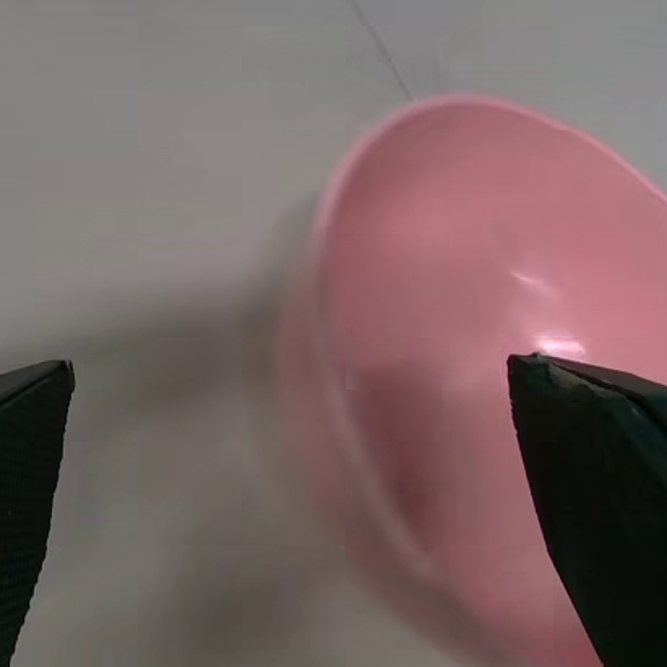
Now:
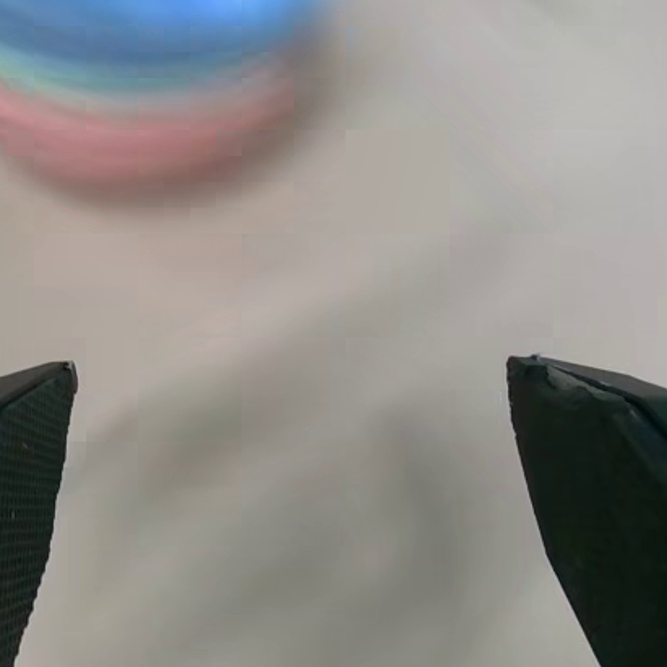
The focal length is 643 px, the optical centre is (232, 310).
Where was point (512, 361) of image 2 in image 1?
on the gripper
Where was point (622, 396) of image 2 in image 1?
on the gripper
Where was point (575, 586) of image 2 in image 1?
on the gripper
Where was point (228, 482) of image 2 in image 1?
out of view
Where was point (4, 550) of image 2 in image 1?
on the gripper
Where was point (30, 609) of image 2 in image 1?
on the gripper
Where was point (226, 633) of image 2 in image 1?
out of view
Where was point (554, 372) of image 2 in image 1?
on the gripper
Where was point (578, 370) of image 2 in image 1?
on the gripper
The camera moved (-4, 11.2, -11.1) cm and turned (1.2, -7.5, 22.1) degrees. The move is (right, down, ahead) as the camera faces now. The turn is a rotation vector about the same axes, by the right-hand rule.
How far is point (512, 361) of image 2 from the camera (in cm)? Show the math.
Match in image 1: it moves with the camera, so can't triangulate
Estimated depth ≈ 10.3 cm
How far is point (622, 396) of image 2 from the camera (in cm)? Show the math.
Match in image 1: it moves with the camera, so can't triangulate
Estimated depth ≈ 7.5 cm
